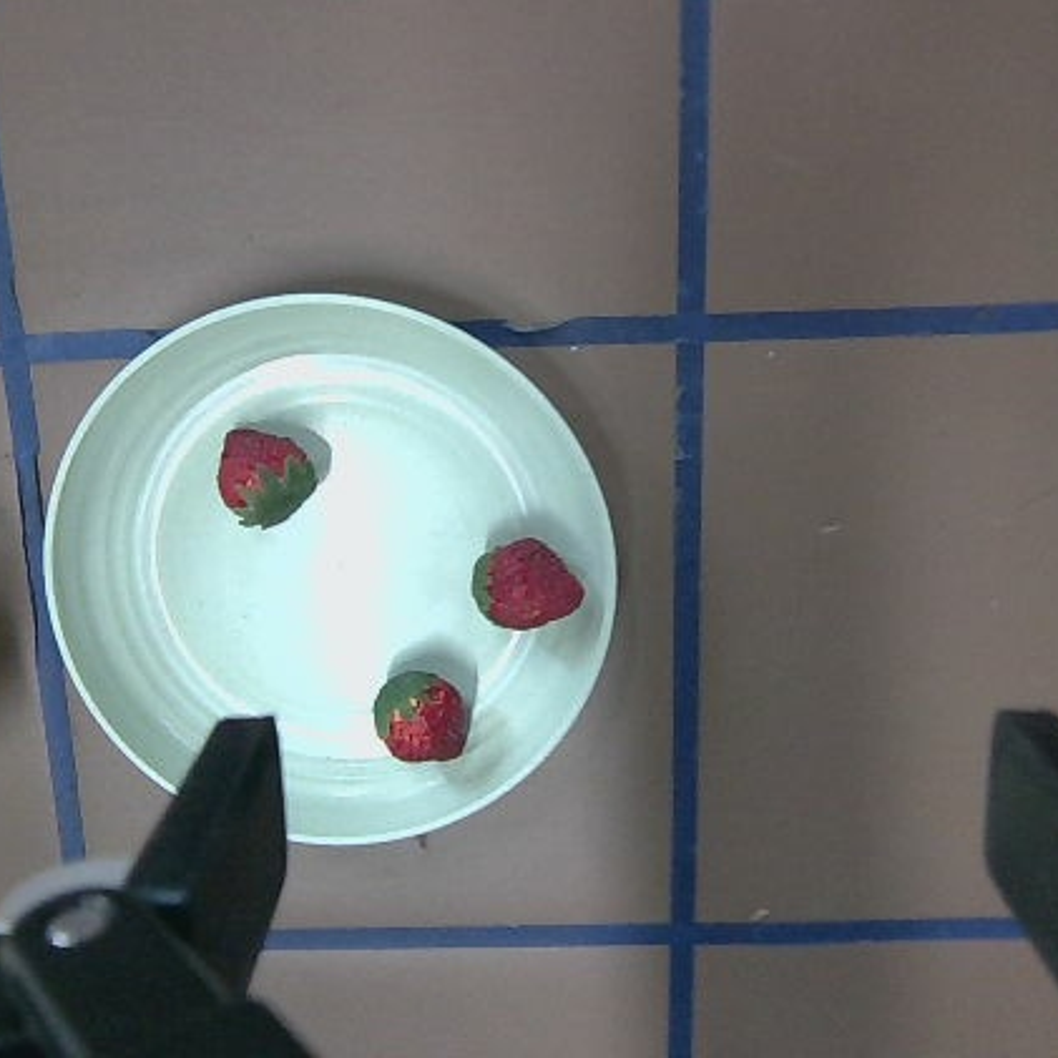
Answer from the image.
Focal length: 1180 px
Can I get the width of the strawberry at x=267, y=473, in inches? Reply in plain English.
Side to side, the width of the strawberry at x=267, y=473 is about 1.2 in.
